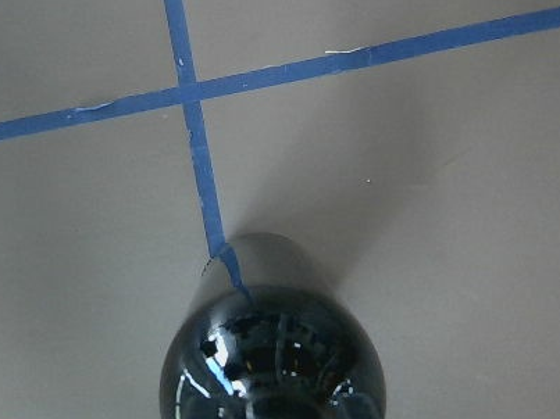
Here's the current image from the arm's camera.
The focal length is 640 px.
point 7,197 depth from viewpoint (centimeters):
36.1
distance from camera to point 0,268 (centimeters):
36.6
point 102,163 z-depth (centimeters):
35.6
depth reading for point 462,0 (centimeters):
33.5
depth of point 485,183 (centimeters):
34.4
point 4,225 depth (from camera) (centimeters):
36.3
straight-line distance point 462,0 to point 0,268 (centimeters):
29.5
